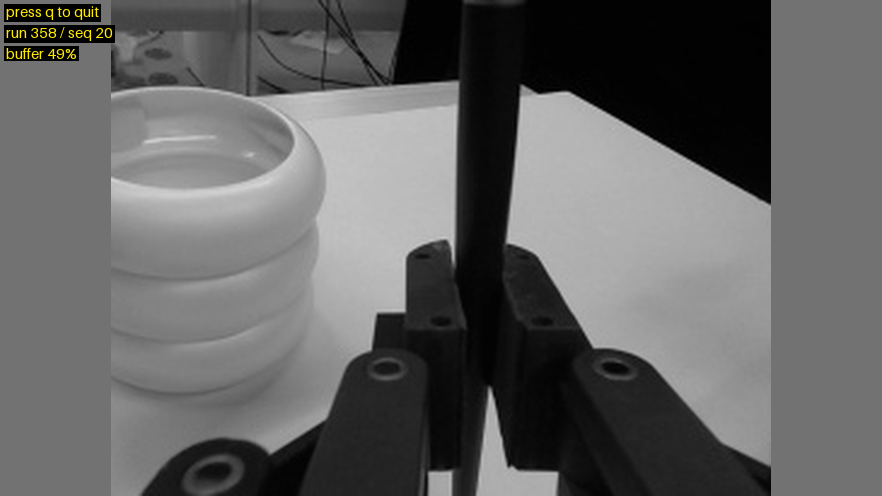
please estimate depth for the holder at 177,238 16 centimetres.
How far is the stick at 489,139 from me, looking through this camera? 8 centimetres.
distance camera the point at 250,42 156 centimetres.
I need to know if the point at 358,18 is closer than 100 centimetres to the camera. No.
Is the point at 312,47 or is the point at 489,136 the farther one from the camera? The point at 312,47.
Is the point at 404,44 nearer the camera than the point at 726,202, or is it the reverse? The point at 726,202.
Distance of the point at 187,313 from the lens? 18 centimetres.
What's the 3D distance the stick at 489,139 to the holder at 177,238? 12 centimetres.
